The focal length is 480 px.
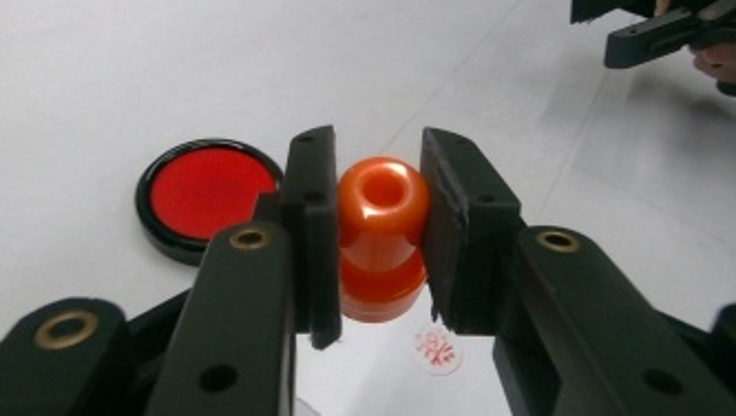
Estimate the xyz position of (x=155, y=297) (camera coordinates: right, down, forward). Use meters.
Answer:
(-0.086, 0.036, 0.191)

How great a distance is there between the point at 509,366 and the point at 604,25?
43.5cm

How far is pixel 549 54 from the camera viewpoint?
1.247ft

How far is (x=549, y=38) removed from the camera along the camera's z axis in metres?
0.396

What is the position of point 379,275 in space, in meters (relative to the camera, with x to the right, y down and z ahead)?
(0.002, 0.015, 0.106)

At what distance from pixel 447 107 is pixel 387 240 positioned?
229 mm

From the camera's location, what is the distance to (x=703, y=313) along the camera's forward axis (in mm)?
241

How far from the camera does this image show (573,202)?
0.275m

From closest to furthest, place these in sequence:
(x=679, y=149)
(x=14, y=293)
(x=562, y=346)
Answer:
(x=562, y=346) < (x=14, y=293) < (x=679, y=149)

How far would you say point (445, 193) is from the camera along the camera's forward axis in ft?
0.306

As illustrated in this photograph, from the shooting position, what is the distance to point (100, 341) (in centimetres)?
5.5

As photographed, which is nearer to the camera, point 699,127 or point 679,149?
point 679,149

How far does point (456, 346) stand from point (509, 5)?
1.086 ft

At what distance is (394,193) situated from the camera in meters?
0.104

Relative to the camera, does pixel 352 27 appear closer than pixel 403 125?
No

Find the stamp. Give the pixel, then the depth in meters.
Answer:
[381, 240], 0.099 meters

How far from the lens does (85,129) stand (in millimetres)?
241
